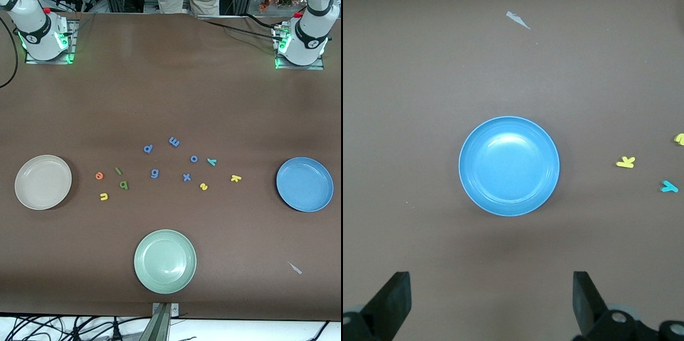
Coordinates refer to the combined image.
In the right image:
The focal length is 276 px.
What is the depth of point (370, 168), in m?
0.574
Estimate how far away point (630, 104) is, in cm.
54.1
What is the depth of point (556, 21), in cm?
52.7
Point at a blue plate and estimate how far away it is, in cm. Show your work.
Location: (509, 165)
Endpoints: (458, 166), (560, 166)
Size in pixels = 560 - 458 = 102 px
Real size: about 19.8 cm
Distance = focal length * real size / size in pixels = 276 * 19.8 / 102 = 53.6 cm
